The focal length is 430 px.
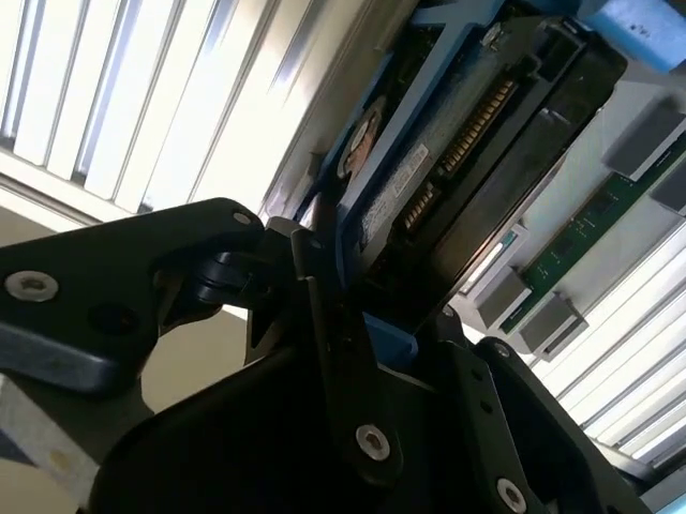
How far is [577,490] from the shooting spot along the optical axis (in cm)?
8.2

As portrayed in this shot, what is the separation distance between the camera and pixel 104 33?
21.1cm

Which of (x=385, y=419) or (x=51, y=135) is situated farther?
(x=51, y=135)

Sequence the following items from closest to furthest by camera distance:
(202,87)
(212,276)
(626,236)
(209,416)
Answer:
(209,416) < (212,276) < (202,87) < (626,236)

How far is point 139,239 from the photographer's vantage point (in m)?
0.087

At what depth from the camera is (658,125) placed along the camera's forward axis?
210 millimetres

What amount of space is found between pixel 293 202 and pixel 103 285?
0.589ft

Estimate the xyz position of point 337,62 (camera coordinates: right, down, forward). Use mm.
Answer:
(-2, -96, 212)

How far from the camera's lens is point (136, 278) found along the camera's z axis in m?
0.078

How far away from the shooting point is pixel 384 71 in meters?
0.196

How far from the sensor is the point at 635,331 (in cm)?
28.4

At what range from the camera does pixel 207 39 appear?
210 mm

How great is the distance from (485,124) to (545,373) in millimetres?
263

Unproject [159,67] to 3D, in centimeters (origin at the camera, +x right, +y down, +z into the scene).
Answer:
(-9.4, -9.7, 21.8)

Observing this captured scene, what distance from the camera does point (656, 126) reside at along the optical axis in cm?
21.1

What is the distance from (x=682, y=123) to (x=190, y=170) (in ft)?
0.834

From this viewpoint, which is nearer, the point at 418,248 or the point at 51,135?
the point at 418,248

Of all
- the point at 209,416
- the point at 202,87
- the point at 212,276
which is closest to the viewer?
the point at 209,416

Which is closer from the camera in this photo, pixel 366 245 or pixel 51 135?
pixel 366 245

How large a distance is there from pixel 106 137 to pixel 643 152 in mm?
287

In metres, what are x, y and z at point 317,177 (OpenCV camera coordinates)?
(-0.012, -0.040, 0.221)

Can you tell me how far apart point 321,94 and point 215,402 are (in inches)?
7.29

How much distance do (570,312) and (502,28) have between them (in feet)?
0.664
